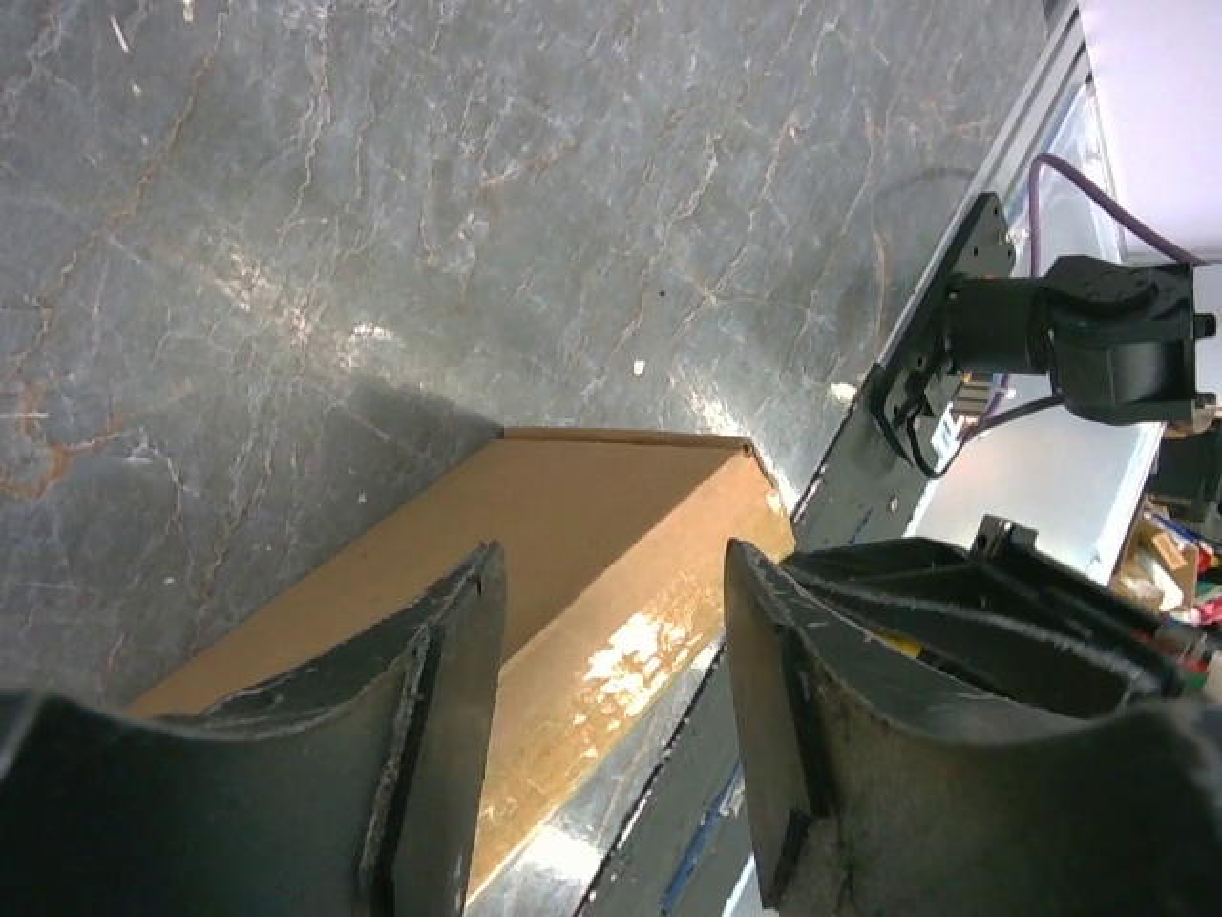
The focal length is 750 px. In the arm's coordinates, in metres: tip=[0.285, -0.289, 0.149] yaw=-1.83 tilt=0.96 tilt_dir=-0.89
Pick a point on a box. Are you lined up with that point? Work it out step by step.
Box: pixel (613, 524)
Where the gripper would land if it went straight down: (349, 471)
Gap right in the image ~ 0.026 m
Gap up in the image ~ -0.002 m
Image right, in the arm's axes = (cos(yaw), sin(yaw)) = (cos(-1.83), sin(-1.83)) = (-0.256, -0.967)
Image up, in the arm's axes = (-sin(yaw), cos(yaw)) = (0.967, -0.256)
Move = gap right * image right + gap up * image up = 0.026 * (-0.256, -0.967) + (-0.002) * (0.967, -0.256) = (-0.009, -0.025) m
Goal = tip + move = (0.285, -0.289) + (-0.009, -0.025) = (0.276, -0.314) m
Distance to move = sqrt((-0.009)**2 + (-0.025)**2) = 0.027 m
Lined up (within 0.02 m)? 0.027 >= 0.02, so no
